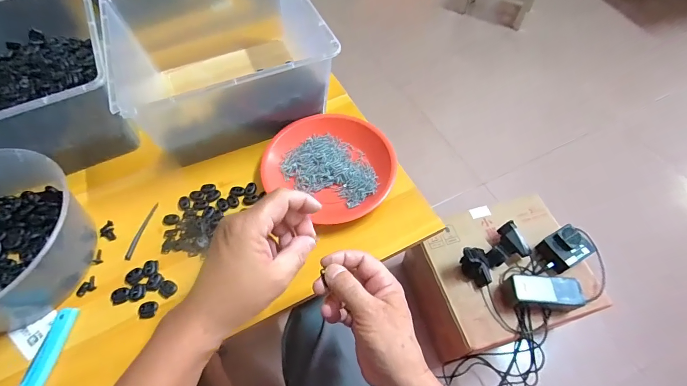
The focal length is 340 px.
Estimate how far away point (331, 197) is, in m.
0.500
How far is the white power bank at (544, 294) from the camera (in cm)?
64.9
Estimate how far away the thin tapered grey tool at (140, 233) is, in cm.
48.0
